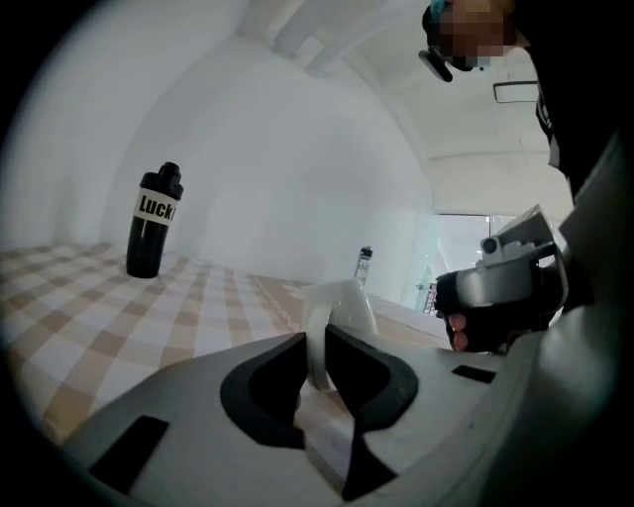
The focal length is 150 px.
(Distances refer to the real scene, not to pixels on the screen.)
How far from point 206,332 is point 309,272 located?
56.4 cm

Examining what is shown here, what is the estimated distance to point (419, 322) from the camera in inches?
17.01

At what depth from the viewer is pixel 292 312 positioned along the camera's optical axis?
0.30m

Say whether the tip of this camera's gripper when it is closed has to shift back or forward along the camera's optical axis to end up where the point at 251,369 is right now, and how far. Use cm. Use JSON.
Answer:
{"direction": "back", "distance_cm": 5.7}

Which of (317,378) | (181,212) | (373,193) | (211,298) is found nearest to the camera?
(317,378)

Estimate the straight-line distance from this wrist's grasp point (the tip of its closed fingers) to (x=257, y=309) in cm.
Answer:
20.0

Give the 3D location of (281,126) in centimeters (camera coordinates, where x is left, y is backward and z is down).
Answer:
(14.8, -51.7, -54.1)

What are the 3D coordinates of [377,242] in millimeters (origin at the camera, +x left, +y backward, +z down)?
(-439, -1018, -75)

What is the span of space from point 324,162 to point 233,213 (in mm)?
490

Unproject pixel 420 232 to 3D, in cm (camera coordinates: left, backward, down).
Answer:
(-126.4, -159.3, -24.8)

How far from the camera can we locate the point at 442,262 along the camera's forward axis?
2.70 m

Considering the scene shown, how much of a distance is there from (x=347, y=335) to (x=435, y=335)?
43.2 cm

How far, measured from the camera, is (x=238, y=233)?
493 millimetres

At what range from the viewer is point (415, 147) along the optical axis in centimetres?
146.1

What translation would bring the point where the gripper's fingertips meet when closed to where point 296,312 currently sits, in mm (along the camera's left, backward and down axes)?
(50, -197, 76)

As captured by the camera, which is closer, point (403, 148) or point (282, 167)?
point (282, 167)

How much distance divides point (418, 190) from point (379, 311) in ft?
5.55

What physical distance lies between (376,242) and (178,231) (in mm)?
1074

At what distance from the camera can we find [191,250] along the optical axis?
406 millimetres

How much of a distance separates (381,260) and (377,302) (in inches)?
20.46

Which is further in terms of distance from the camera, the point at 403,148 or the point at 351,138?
the point at 403,148

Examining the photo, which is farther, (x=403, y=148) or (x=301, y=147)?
(x=403, y=148)

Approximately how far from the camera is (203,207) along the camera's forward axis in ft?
1.35

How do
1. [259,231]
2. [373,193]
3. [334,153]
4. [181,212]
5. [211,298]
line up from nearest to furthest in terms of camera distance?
[211,298] < [181,212] < [259,231] < [334,153] < [373,193]

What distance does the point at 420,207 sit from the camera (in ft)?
5.08

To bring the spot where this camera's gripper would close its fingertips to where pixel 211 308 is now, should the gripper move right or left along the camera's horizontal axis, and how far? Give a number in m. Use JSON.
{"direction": "left", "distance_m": 0.174}

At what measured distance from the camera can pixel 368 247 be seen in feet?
2.65
